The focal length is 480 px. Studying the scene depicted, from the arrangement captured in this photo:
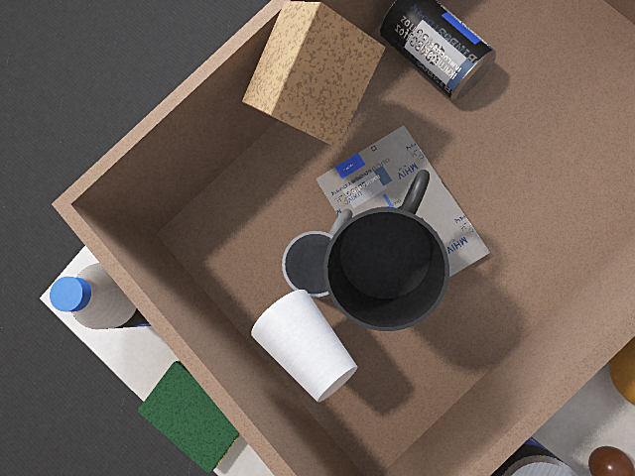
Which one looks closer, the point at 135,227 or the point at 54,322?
the point at 135,227

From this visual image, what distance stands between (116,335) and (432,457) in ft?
1.24

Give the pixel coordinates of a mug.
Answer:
[388, 265]

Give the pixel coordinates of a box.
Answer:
(314,70)

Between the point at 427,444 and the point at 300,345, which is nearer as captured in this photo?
the point at 300,345

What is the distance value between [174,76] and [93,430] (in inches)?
36.39

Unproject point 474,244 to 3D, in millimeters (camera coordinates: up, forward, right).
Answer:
(-7, 524, 172)

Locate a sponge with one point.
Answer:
(190, 417)

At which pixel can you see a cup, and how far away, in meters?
[305,344], 0.411 meters

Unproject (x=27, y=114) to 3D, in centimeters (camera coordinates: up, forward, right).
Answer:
(34.0, 132.1, -79.9)

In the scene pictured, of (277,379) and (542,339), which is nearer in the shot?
(542,339)

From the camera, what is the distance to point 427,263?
45.2 cm

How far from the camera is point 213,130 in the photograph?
496mm

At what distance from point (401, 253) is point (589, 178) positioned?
0.25 m

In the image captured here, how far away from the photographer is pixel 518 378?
42.6cm

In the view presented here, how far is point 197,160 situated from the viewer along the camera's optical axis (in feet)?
1.70

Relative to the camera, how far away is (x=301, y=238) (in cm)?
48.2

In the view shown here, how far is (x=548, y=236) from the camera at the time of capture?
1.738 ft

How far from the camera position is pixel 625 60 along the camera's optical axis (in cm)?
54.9

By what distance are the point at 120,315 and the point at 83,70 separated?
112.0cm

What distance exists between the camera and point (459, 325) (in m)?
0.53
